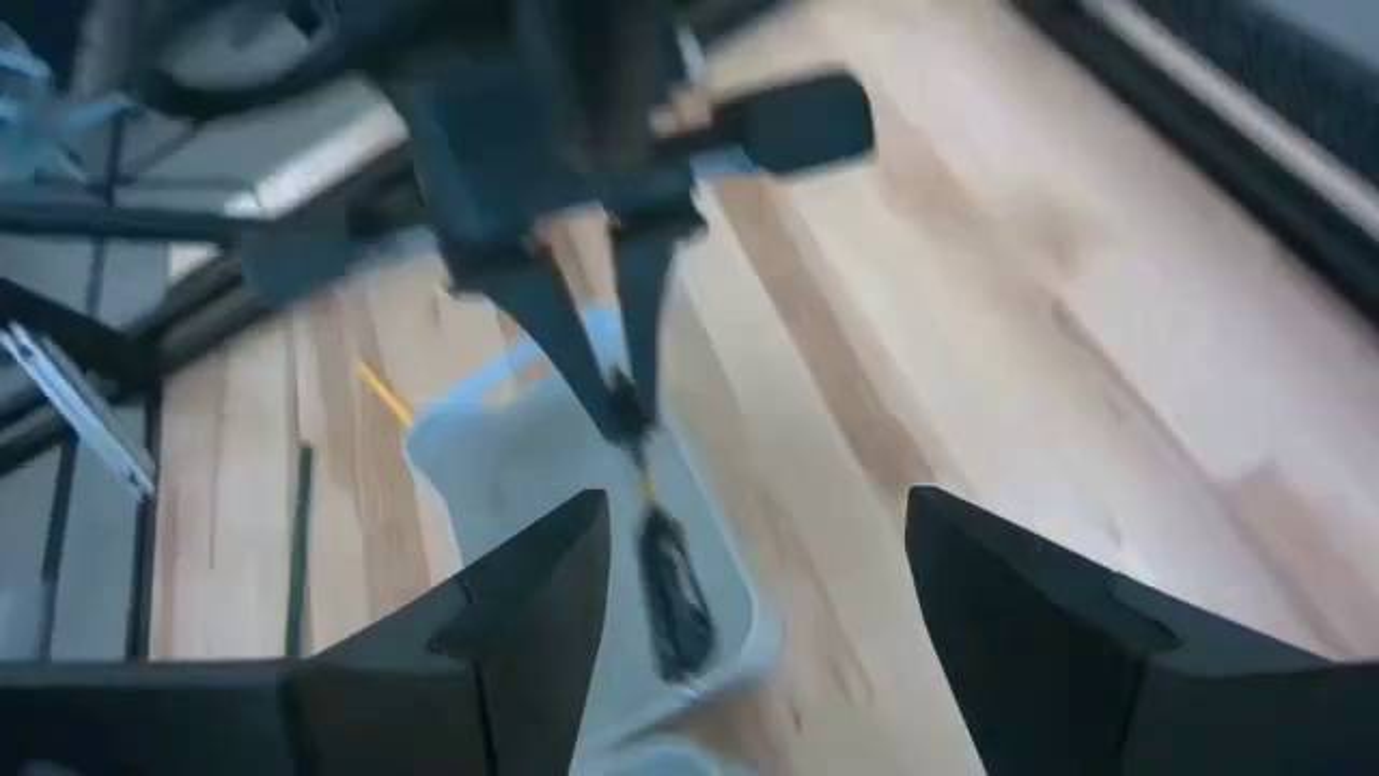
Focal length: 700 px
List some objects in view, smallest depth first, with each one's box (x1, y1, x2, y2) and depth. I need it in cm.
- white plastic bin: [405, 310, 780, 763]; 42.8 cm
- dark green stick: [284, 444, 315, 657]; 46.8 cm

